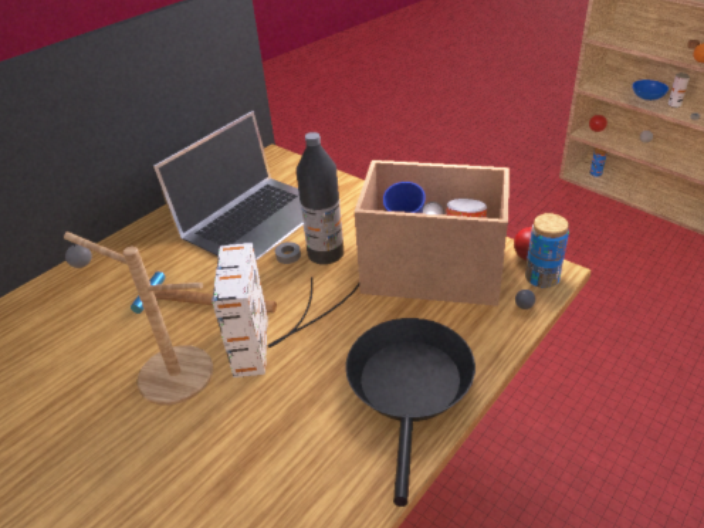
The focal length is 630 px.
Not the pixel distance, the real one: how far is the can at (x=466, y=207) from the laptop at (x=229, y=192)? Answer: Approximately 0.66 meters.
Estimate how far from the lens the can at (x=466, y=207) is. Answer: Approximately 1.30 meters.
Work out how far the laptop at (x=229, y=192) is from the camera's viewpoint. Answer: Approximately 1.64 meters.
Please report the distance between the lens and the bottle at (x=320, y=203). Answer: Approximately 1.36 meters.
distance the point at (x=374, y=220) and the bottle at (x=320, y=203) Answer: Approximately 0.16 meters.
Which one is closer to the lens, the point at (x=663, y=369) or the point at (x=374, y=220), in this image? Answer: The point at (x=374, y=220).
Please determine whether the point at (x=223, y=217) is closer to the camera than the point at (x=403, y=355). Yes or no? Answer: No.
